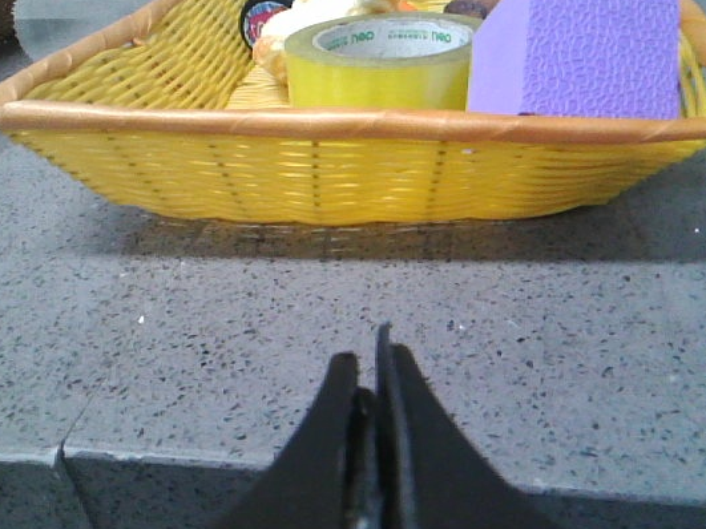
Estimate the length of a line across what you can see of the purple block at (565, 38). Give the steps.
True size ~ 7.9 cm
Edge pixels: (474, 35), (676, 42)
Apparent size = sqrt((676 - 474)**2 + (42 - 35)**2) = 202 px
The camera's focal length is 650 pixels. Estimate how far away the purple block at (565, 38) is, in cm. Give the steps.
Depth = focal length * true size / apparent size = 650 * 7.9 / 202 = 25.4 cm
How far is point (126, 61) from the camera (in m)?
0.349
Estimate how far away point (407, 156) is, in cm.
24.5
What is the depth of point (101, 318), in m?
0.244
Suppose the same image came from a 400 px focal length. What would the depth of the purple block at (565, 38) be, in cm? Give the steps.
Depth = focal length * true size / apparent size = 400 * 7.9 / 202 = 15.6 cm
